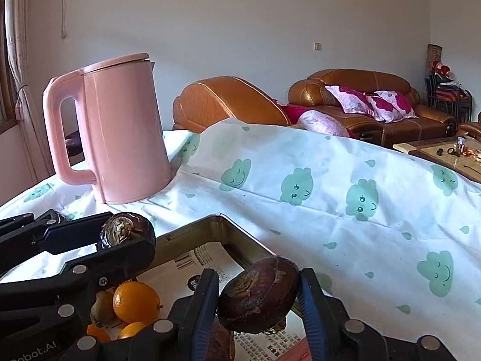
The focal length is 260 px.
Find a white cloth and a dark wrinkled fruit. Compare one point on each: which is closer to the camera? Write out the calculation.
White cloth: pixel (419, 248), depth ~ 25.5 cm
Dark wrinkled fruit: pixel (256, 300), depth ~ 10.2 cm
Compare the depths: 10.2 < 25.5
Closer: dark wrinkled fruit
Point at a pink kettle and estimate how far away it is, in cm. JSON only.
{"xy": [114, 94], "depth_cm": 29.3}
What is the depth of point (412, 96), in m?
2.850
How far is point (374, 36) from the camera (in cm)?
261.8
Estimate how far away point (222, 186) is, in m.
0.382
